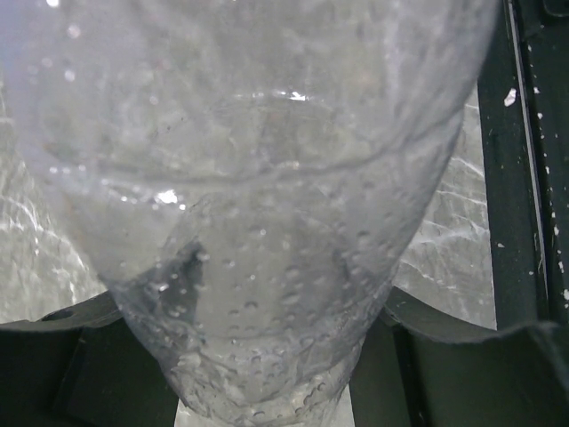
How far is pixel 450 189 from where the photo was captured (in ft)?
0.775

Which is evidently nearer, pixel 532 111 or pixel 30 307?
pixel 532 111

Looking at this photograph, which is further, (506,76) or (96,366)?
(506,76)

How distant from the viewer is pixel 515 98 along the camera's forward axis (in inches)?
9.81

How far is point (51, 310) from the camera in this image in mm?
281

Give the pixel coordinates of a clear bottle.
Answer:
(268, 178)

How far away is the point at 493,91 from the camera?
0.254 m

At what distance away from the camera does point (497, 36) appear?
26.9 centimetres

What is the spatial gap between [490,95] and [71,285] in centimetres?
35.9

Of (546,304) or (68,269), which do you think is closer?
(546,304)

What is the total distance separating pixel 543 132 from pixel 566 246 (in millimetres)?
79

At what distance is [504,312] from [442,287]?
37 mm

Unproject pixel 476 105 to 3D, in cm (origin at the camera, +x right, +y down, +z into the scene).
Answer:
(14.1, -8.0, 25.1)

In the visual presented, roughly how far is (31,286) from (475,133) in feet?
1.224

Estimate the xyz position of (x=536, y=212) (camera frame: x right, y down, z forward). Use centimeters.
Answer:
(16.3, -0.2, 22.2)

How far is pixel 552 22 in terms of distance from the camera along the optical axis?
25.5 centimetres

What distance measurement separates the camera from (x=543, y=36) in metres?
0.254

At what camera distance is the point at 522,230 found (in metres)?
0.220
